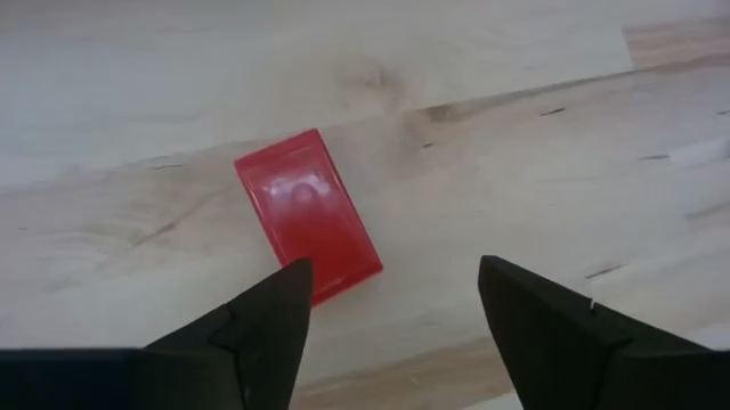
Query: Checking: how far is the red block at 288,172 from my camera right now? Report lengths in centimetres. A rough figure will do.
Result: That's 14 cm.
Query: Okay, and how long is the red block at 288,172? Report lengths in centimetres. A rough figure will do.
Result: around 6 cm
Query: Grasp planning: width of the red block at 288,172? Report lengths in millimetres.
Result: Approximately 35 mm.
